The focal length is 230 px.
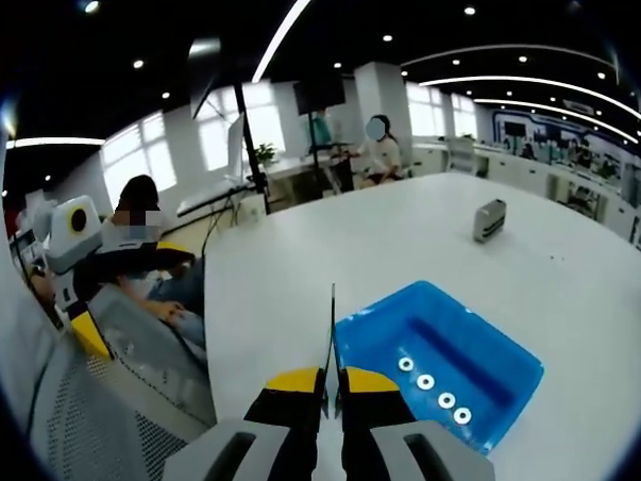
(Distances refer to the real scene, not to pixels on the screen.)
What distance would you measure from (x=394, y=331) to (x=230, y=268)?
1.136ft

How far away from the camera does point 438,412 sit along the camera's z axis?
0.129m

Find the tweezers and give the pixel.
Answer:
[333,327]

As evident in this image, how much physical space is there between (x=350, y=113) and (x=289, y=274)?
182.63 inches

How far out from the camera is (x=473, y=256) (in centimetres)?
32.6

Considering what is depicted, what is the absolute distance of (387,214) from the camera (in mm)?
556

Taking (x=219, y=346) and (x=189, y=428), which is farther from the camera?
(x=219, y=346)

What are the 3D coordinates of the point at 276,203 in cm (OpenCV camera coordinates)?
(-65.0, -55.1, 327.8)

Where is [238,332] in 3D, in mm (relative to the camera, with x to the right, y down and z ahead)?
(-111, 121, 267)

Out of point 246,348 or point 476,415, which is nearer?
point 476,415

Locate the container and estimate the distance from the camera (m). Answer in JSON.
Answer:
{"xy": [444, 353], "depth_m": 0.182}

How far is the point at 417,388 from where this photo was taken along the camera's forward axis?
6.17 inches

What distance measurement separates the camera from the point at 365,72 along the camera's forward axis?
3.282 metres

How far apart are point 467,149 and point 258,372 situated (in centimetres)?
304.5

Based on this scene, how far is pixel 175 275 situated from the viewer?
0.809 m

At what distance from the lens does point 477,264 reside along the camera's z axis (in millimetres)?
305

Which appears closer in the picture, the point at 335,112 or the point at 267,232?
the point at 267,232

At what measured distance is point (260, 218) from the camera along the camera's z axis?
63.4 cm

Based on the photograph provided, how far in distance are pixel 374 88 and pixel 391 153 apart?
2265mm
